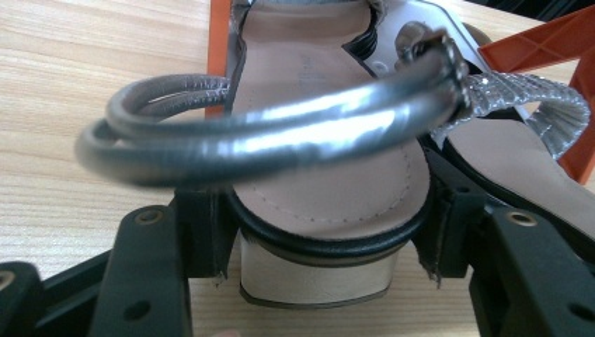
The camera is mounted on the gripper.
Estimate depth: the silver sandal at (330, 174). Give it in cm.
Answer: About 8.5 cm from the camera.
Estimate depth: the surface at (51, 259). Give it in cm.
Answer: About 10.9 cm from the camera.
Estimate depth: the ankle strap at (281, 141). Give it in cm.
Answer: About 7.9 cm from the camera.
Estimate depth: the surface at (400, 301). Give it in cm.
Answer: About 13.6 cm from the camera.
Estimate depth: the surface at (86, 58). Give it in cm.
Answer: About 16.3 cm from the camera.
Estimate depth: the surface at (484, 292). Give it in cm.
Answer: About 6.9 cm from the camera.
